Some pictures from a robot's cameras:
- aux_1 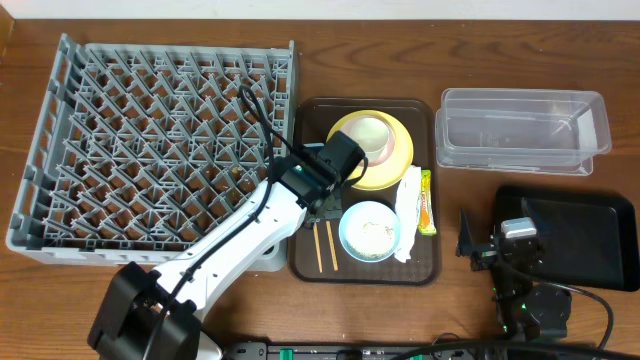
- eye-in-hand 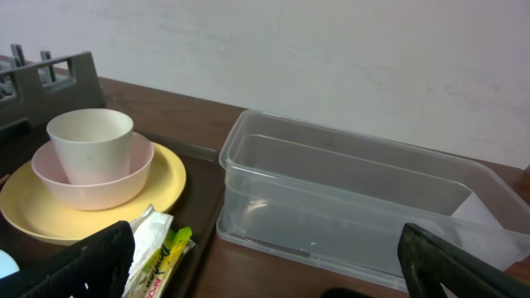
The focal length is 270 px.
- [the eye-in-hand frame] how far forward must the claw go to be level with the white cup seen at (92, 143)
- 154 mm
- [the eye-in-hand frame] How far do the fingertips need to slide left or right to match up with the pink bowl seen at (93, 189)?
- 167 mm left
